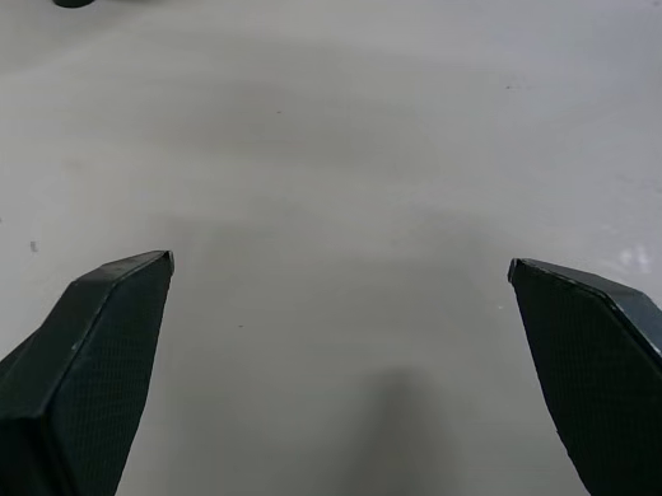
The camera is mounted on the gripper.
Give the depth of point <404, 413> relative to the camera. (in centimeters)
It's about 13.0 cm away.
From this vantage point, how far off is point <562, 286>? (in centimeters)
Roughly 8.5 cm.
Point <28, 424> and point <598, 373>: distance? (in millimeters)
Approximately 75 mm.
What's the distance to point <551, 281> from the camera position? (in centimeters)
8.9 cm.
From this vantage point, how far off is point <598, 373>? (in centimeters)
Somewhere near 7.5 cm.
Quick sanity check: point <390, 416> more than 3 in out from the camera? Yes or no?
yes
